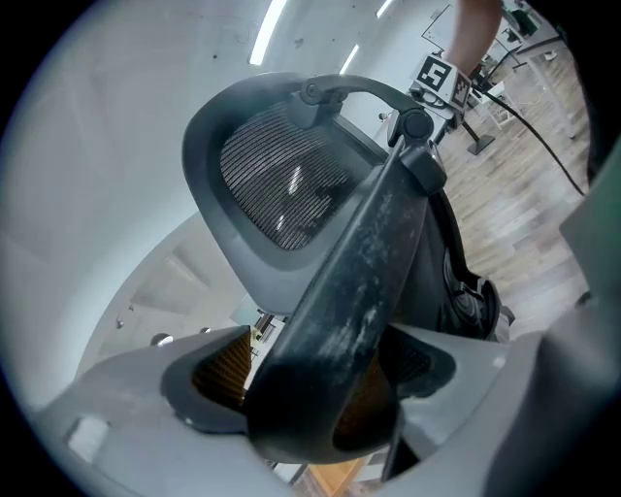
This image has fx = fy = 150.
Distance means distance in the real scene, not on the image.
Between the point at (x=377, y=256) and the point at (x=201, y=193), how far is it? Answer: 22.2 cm.
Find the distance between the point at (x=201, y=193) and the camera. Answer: 16.2 cm.
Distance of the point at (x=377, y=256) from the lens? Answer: 10.0 cm.
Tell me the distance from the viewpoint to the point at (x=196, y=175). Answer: 15.9 cm.
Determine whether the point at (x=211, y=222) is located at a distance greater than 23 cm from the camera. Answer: No.
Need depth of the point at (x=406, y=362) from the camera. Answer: 7.3 cm.
